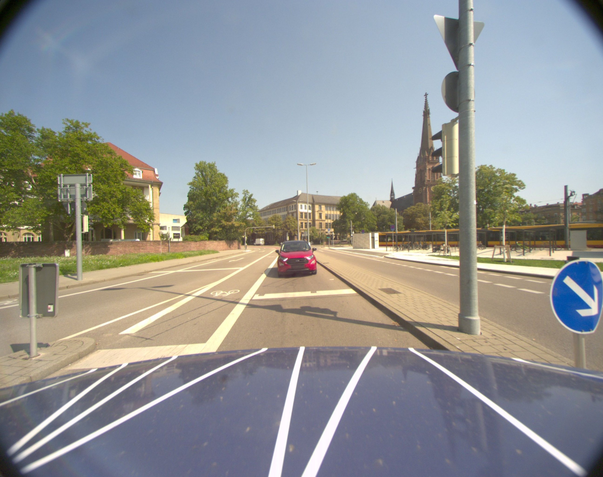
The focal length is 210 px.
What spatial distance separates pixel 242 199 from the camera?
5481cm

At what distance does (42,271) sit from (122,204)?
25.4 meters

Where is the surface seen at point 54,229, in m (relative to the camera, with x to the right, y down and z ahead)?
(-41.59, -1.83, 35.50)

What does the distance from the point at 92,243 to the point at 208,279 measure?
33372 mm

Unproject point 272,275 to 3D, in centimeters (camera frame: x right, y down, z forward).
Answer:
(-152, 176, 1065)

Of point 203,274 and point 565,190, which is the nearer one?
point 203,274

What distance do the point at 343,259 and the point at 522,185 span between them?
196ft

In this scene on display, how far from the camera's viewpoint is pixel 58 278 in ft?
36.1

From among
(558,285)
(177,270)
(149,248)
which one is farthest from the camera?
(149,248)

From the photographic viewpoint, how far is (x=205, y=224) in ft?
219

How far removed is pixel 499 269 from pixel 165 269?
20366 mm

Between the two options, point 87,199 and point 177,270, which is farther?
point 177,270

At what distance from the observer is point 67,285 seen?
9.70 meters

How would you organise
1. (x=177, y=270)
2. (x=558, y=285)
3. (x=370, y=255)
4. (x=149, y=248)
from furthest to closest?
(x=149, y=248) → (x=370, y=255) → (x=177, y=270) → (x=558, y=285)

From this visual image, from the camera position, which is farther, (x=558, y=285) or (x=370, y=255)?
(x=370, y=255)

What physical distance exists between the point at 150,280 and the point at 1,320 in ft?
18.6

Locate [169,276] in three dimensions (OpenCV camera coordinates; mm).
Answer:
(-7753, 2050, 12328)

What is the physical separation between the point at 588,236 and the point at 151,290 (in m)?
44.5

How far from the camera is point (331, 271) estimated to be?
33.2ft

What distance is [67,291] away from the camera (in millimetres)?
8900

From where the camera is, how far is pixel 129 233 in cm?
4368

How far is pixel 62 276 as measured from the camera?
11.4 meters

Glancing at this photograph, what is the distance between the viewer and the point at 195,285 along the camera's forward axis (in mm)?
9132
